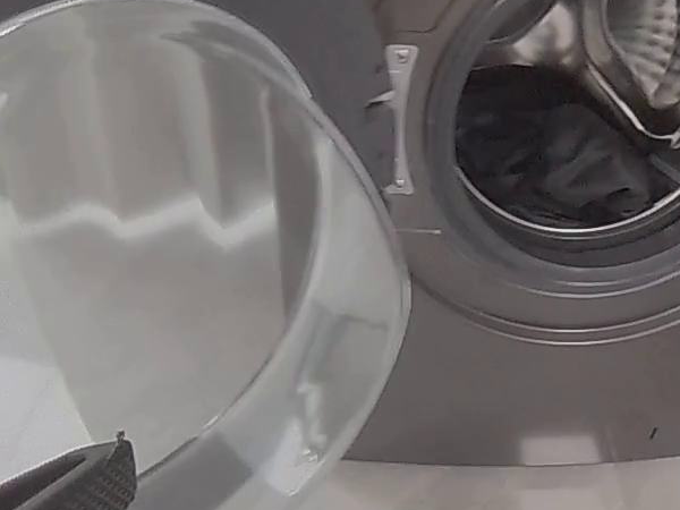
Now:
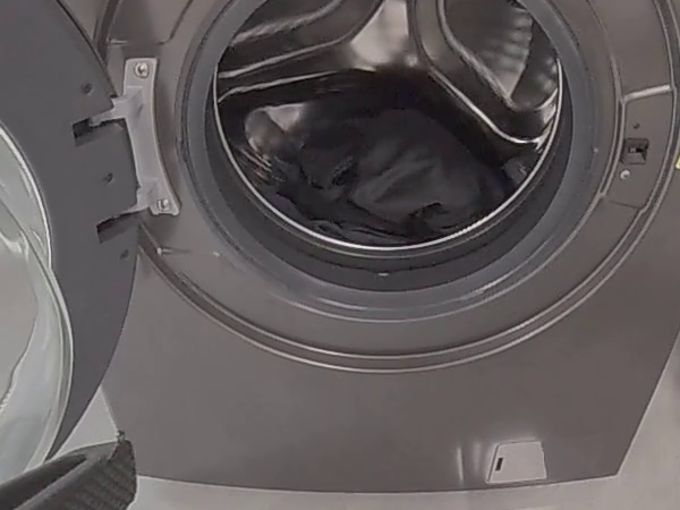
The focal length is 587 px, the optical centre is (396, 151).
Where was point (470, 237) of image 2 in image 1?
[652, 219]
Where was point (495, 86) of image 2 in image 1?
[644, 85]
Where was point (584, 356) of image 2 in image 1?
out of view
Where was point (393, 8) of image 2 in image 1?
[560, 13]
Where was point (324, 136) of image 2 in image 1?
[488, 128]
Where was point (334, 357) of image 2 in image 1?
[530, 331]
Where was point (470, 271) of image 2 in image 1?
[662, 249]
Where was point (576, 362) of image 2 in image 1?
out of view
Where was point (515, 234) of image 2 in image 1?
out of view
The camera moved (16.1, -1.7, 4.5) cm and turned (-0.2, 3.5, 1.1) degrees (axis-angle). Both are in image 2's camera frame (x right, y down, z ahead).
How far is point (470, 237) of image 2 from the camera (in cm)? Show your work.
Match in image 1: (652, 219)
Lens distortion: too large to triangulate
Estimated depth: about 55.4 cm
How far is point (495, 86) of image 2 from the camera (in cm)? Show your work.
Match in image 1: (644, 85)
Lens distortion: too large to triangulate
Estimated depth: about 72.2 cm
